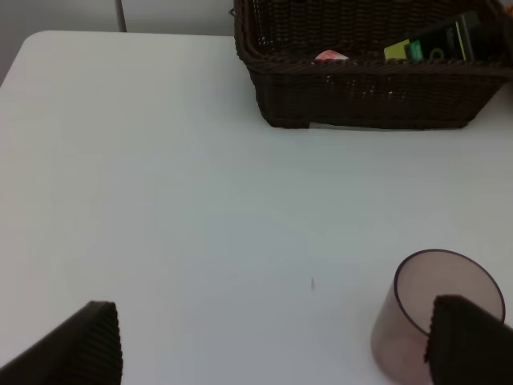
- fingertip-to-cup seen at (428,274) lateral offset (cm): right 11
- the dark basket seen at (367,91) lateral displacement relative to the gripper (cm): right 11
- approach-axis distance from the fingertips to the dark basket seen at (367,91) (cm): 39
